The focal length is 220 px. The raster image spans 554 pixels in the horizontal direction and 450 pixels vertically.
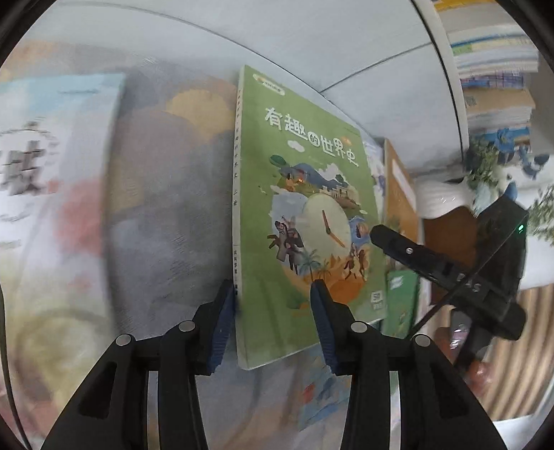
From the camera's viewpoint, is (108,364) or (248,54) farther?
(248,54)

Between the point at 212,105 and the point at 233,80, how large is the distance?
44 mm

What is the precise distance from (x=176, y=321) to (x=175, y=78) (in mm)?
164

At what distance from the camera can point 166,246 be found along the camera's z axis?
4.20 inches

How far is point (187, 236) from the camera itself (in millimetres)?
116

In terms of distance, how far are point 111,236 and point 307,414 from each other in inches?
8.59

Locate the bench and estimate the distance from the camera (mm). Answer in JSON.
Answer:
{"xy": [168, 223], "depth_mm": 110}

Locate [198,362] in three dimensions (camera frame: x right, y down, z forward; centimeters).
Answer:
(-2.6, 4.6, 5.9)

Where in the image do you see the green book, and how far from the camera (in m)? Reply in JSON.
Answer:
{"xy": [307, 219], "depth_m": 0.164}

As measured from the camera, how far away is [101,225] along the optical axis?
83mm

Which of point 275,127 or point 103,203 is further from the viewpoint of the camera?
point 275,127

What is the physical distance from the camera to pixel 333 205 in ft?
0.615

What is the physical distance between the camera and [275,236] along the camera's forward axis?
141mm

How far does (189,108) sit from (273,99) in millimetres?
80

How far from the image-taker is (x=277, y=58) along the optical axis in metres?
0.184

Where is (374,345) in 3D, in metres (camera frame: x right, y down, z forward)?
(0.034, 0.042, 0.063)

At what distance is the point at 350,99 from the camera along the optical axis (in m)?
0.251

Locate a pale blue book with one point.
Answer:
[43,168]

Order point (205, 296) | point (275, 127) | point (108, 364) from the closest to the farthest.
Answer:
point (108, 364)
point (205, 296)
point (275, 127)

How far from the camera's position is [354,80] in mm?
214
